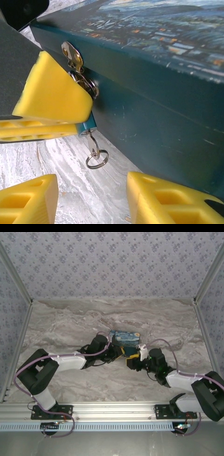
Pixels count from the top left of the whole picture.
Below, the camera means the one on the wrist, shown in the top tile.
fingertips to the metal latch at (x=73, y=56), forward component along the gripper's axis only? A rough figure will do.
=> Approximately 3 centimetres.
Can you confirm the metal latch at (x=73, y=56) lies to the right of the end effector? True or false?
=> False.
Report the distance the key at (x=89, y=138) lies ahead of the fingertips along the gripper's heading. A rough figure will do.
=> Approximately 2 centimetres.
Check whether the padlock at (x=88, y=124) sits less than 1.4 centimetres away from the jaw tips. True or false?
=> False.
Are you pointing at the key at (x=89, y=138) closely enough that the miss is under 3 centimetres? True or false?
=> True.
